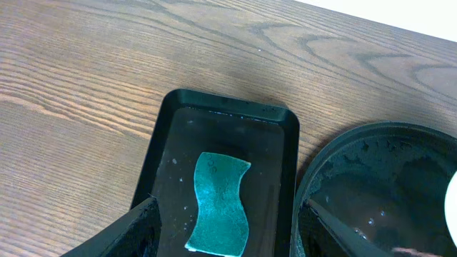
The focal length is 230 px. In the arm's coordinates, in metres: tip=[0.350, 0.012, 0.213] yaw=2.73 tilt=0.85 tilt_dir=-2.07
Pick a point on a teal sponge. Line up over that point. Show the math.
Teal sponge: at (221, 203)
Going straight down, the gripper lands at: (213, 218)
Gap right in the image ≈ 0.008 m
Gap up in the image ≈ 0.016 m
Image right, in the arm's axes = (cos(yaw), sin(yaw)) = (cos(2.73), sin(2.73)) = (-0.916, 0.400)
Image up, in the arm's axes = (-sin(yaw), cos(yaw)) = (-0.400, -0.916)
Move = gap right × image right + gap up × image up = 0.008 × (-0.916, 0.400) + 0.016 × (-0.400, -0.916) = (-0.014, -0.011) m
New position = tip + move = (0.350, 0.012) + (-0.014, -0.011) = (0.336, 0.001) m
Distance to move = √((-0.014)² + (-0.011)²) = 0.018 m
Lined up already (within 0.02 m)? 0.018 < 0.02, so yes
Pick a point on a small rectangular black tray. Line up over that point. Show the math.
Small rectangular black tray: at (178, 143)
Going straight down, the gripper lands at: (213, 218)
Gap right in the image ≈ -0.052 m
Gap up in the image ≈ 0.099 m
Image right, in the arm's axes = (cos(yaw), sin(yaw)) = (cos(2.73), sin(2.73)) = (-0.916, 0.400)
Image up, in the arm's axes = (-sin(yaw), cos(yaw)) = (-0.400, -0.916)
Move = gap right × image right + gap up × image up = -0.052 × (-0.916, 0.400) + 0.099 × (-0.400, -0.916) = (0.008, -0.111) m
New position = tip + move = (0.350, 0.012) + (0.008, -0.111) = (0.358, -0.099) m
Distance to move = √(0.008² + (-0.111)²) = 0.111 m
Lined up already (within 0.02 m)? 0.111 ≥ 0.02, so no
